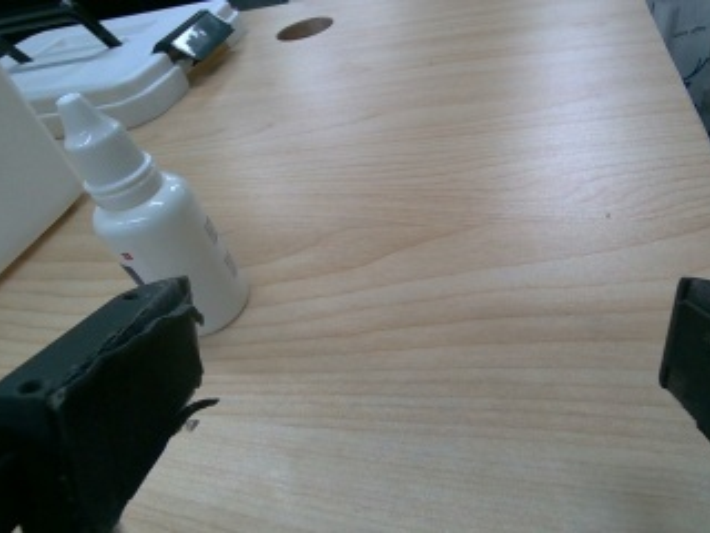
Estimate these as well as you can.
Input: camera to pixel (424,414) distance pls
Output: 0.128 m.
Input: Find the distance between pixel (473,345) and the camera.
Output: 0.140 m.
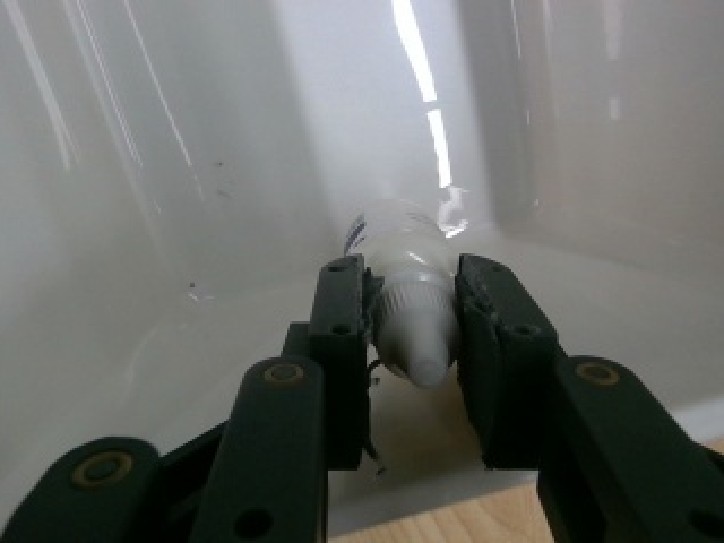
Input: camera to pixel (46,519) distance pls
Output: 0.050 m.
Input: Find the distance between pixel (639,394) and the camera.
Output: 0.066 m.
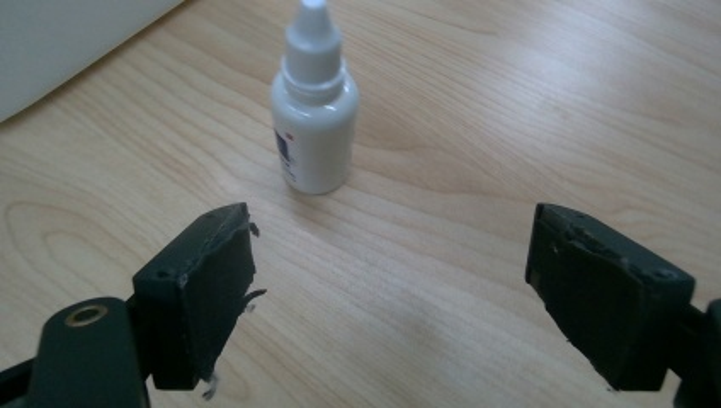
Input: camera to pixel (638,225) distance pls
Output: 0.169 m.
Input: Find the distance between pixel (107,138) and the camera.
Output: 0.166 m.
